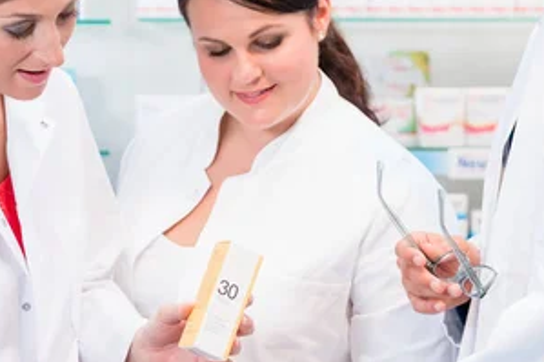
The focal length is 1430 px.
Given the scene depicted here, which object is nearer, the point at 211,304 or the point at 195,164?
the point at 211,304

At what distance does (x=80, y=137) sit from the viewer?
269cm

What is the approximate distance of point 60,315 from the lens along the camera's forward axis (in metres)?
2.46

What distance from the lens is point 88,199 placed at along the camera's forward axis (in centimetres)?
263

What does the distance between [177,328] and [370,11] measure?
6.89 ft

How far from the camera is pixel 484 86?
4.50 metres

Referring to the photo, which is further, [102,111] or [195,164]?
[102,111]

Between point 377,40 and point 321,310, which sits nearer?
point 321,310

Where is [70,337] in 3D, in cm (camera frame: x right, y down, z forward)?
(-35, 27, 249)

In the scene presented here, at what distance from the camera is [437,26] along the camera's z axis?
4465 millimetres

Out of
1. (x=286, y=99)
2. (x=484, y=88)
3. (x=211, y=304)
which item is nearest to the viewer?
(x=211, y=304)

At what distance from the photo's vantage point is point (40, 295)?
2.44 meters

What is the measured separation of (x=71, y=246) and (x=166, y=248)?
8.3 inches

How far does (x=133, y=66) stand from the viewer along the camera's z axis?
446 cm

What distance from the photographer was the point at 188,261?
263cm

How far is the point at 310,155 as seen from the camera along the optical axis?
2.64 meters

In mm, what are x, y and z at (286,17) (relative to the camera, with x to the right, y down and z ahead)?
(26, -293, 2564)

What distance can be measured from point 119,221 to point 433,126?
180 centimetres

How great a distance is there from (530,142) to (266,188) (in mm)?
608

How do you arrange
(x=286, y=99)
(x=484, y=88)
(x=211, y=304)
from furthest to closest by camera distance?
(x=484, y=88)
(x=286, y=99)
(x=211, y=304)

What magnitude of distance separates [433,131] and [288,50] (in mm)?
1775

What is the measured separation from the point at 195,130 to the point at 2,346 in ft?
2.11

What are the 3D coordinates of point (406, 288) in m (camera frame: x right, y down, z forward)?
(0.22, 0.18, 2.36)
